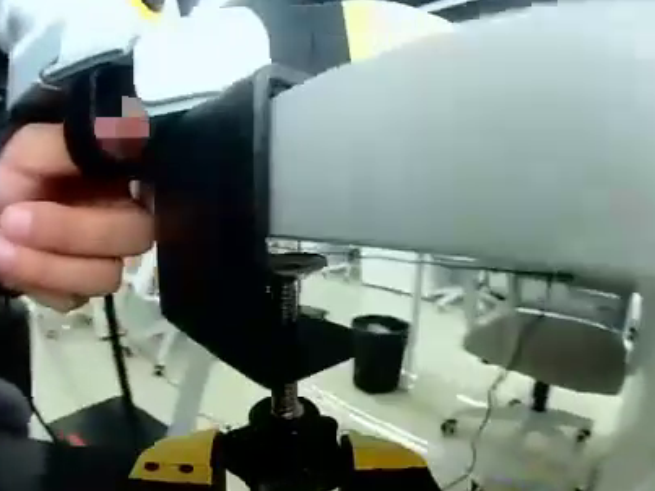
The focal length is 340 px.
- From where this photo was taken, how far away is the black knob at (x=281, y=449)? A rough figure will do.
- 9 centimeters.
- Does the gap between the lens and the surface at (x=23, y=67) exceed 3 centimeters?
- Yes.
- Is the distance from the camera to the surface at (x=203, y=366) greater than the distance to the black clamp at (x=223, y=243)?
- Yes.
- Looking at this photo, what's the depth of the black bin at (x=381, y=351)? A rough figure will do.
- 135 centimeters.
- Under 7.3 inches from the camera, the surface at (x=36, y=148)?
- Yes.
